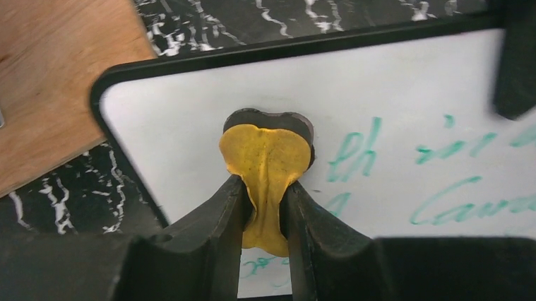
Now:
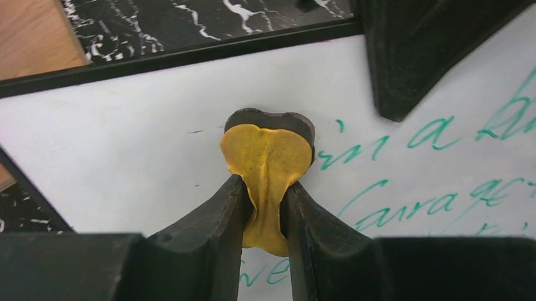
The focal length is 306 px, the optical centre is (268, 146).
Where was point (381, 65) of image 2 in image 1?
[507, 66]
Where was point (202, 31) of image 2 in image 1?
[265, 14]
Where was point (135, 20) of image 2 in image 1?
[198, 0]
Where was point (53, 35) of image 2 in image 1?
[117, 13]
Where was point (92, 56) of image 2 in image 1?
[154, 35]
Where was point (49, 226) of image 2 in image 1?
[109, 198]
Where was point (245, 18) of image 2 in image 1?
[310, 2]
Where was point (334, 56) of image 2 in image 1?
[454, 54]
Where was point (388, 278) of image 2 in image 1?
on the gripper
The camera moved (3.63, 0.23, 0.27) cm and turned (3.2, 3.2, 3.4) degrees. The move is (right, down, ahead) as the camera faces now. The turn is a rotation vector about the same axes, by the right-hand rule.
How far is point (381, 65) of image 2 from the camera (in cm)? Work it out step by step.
Same point in image 1: (507, 66)
Lens distortion: small
Corrected for the turn = (507, 66) rotated by (-3.2, -3.2, -3.4) degrees = (473, 74)
Parallax in x = 473 − 381 = 92 px
Pixels from centre = 473 − 268 = 205 px
Depth = (focal length × move right − pixels from centre × move ahead) / parallax = (306 × 3.63 − 205 × 0.27) / 92 = (1110.78 − 55.35) / 92 = 1055.43 / 92 = 11.5 cm
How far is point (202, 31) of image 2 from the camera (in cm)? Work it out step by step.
Same point in image 1: (265, 14)
Lens distortion: small
Corrected for the turn = (265, 14) rotated by (-3.2, -3.2, -3.4) degrees = (241, 34)
Parallax in x = 241 − 202 = 39 px
Pixels from centre = 241 − 268 = -27 px
Depth = (focal length × move right − pixels from centre × move ahead) / parallax = (306 × 3.63 − (-27) × 0.27) / 39 = (1110.78 − (-7.29)) / 39 = 1118.07 / 39 = 28.7 cm
